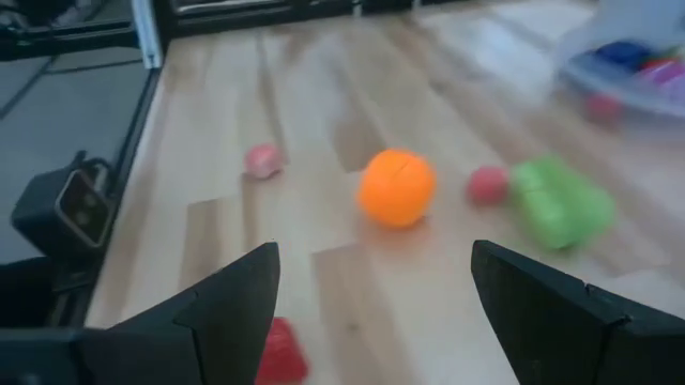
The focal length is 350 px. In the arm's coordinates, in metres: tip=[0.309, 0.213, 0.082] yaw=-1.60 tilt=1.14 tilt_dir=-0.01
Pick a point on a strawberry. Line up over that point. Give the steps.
Strawberry: at (280, 353)
Where the gripper would land: (371, 366)
Gap right in the picture ≈ -0.044 m
Gap up in the picture ≈ 0.000 m
Picture right, in the arm's axes = (cos(yaw), sin(yaw)) = (cos(-1.60), sin(-1.60)) = (-0.029, -1.000)
Picture up, in the arm's axes = (-sin(yaw), cos(yaw)) = (1.000, -0.029)
Move = gap right · picture right + gap up · picture up = -0.044 · (-0.029, -1.000) + 0.000 · (1.000, -0.029) = (0.001, 0.044) m
Target = tip + move = (0.309, 0.213) + (0.001, 0.044) = (0.310, 0.257) m
Distance to move = √(0.001² + 0.044²) = 0.044 m
Lined up before the move (within 0.02 m)? 0.044 ≥ 0.02, so no
